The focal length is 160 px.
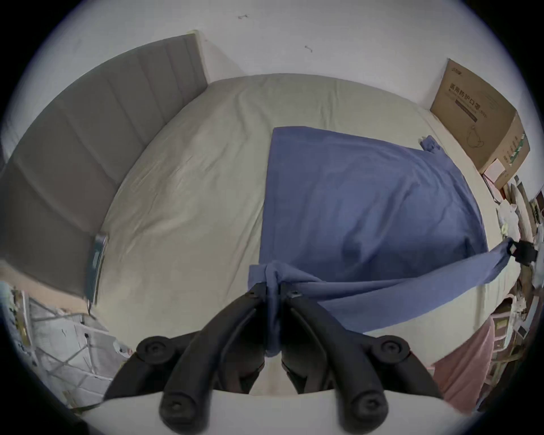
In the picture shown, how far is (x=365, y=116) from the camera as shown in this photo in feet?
1.277

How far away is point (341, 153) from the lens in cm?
30.0

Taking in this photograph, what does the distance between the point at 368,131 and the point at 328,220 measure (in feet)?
1.036

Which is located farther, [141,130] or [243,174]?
[141,130]

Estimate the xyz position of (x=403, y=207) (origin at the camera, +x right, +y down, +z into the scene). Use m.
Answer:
(0.244, -0.020, 0.235)

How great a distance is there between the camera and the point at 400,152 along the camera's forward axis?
0.307 m

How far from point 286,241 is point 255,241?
0.043m

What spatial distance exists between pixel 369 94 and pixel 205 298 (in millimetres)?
930

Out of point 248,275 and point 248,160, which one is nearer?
point 248,275

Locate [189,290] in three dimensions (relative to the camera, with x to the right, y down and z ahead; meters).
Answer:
(-0.116, 0.102, 0.194)

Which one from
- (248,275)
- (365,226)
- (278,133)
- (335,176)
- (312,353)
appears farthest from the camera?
(278,133)

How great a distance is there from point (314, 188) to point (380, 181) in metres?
0.141

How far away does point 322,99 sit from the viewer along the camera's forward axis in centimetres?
44.3

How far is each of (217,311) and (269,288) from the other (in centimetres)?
12.8

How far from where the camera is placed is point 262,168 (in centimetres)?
28.9

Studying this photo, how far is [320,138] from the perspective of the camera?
32.7 cm

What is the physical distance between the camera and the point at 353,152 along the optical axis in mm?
303

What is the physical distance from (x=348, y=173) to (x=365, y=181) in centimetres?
3.6

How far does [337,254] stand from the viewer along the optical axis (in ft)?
0.682

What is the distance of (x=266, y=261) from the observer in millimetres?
209

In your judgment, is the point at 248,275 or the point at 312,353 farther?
the point at 248,275

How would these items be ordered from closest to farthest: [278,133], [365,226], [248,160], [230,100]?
[365,226], [248,160], [278,133], [230,100]

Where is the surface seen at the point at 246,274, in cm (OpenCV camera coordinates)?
(-3.3, 7.4, 20.3)
